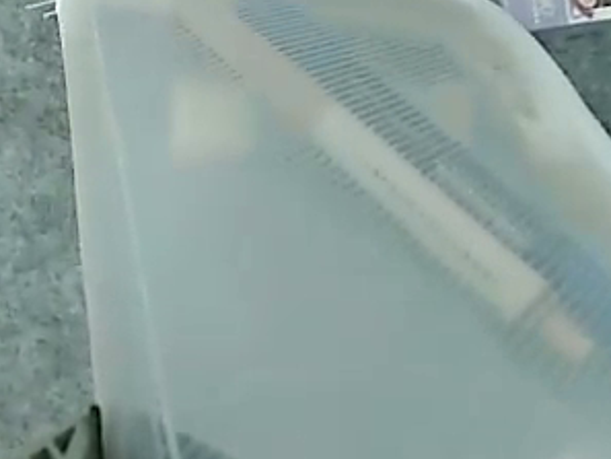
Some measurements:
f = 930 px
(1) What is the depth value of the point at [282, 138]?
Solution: 18.9 centimeters.
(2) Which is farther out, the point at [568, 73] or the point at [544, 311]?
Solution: The point at [568, 73].
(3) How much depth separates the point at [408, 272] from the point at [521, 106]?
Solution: 3.0 centimeters.
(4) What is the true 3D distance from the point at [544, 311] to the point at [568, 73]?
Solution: 9.9 centimeters.
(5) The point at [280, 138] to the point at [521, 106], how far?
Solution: 5.7 centimeters.
